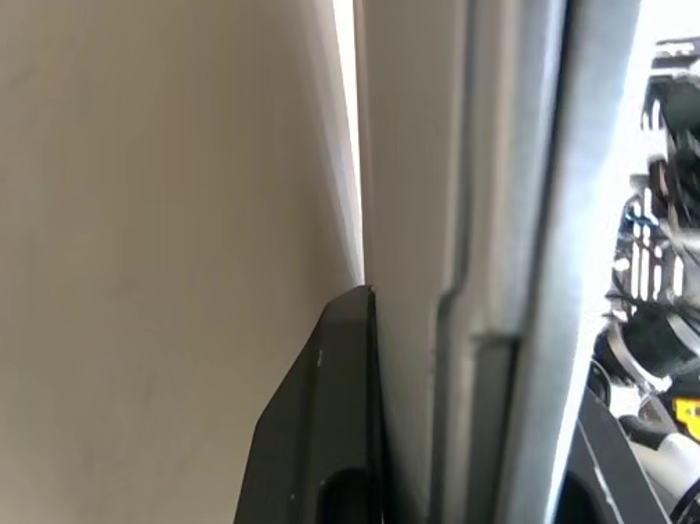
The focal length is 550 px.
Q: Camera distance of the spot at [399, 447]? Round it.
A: 0.06 meters
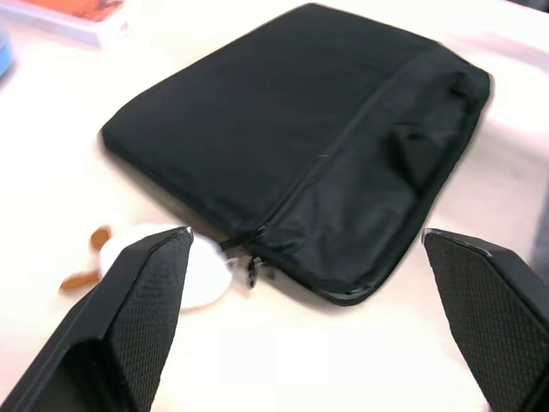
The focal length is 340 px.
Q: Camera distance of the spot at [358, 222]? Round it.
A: 0.27 meters
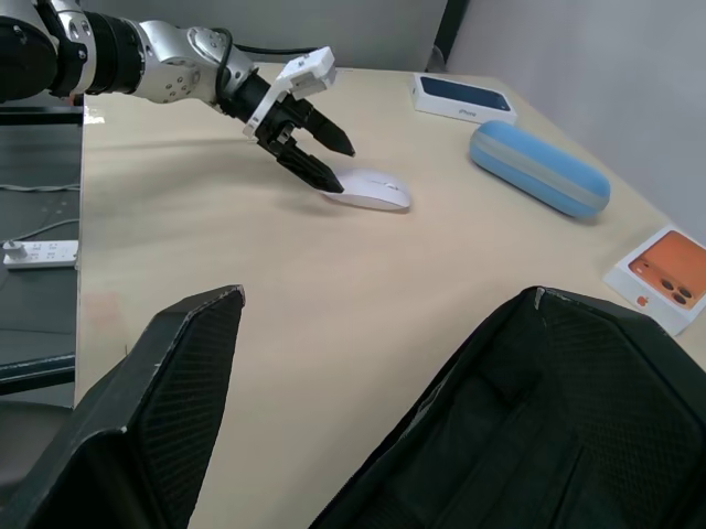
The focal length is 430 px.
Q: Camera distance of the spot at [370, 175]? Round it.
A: 0.53 meters
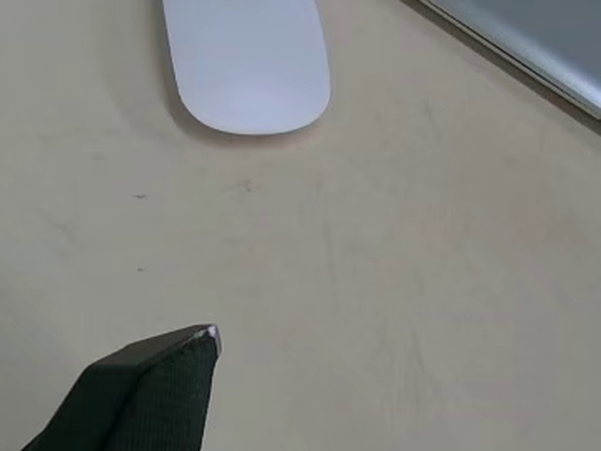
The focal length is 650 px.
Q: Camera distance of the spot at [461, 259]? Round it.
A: 0.22 meters
